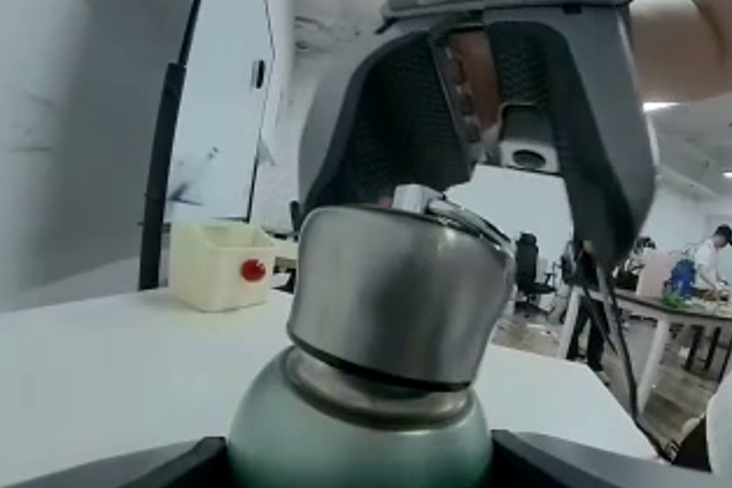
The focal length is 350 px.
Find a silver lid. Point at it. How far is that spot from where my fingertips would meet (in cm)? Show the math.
Where the fingertips would meet: pixel (377, 422), depth: about 11.0 cm
Silver lid: pixel (397, 295), depth: about 7.5 cm
Ahead = object depth - fingertip depth = 7.5 - 11.0 = -3.5 cm
Right of the fingertips: about 0.1 cm
Down from the fingertips: about -4.6 cm
Straight-line distance = sqrt(ahead^2 + right^2 + down^2) = sqrt((-3.5)^2 + 0.1^2 + (-4.6)^2) = 5.8 cm
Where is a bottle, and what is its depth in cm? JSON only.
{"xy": [362, 430], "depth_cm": 7.7}
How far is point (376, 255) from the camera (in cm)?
7.6
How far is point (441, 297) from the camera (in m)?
0.074
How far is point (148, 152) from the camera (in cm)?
113.3
